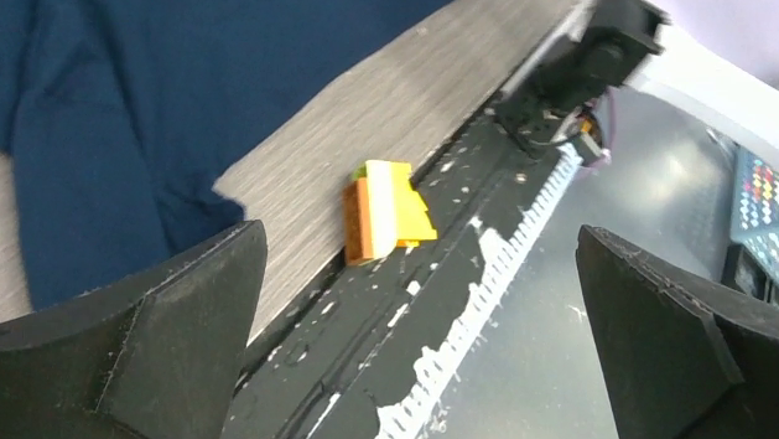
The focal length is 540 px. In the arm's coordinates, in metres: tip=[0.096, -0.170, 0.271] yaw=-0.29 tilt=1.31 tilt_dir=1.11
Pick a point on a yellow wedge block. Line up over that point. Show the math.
Yellow wedge block: pixel (390, 212)
Spot straight below the gripper: (206, 314)
Error right in the picture ≈ 0.122 m
Error up in the picture ≈ 0.082 m
Picture right, in the arm's axes = (cos(yaw), sin(yaw)) = (cos(-0.29), sin(-0.29)) = (0.958, -0.286)
Picture up, in the arm's axes = (-sin(yaw), cos(yaw)) = (0.286, 0.958)
Move = error right * picture right + error up * picture up = 0.122 * (0.958, -0.286) + 0.082 * (0.286, 0.958) = (0.140, 0.044) m
New position = tip + move = (0.096, -0.170) + (0.140, 0.044) = (0.236, -0.126) m
Distance to move = sqrt(0.140^2 + 0.044^2) = 0.147 m
Lined up already (within 0.02 m)? 0.147 >= 0.02, so no
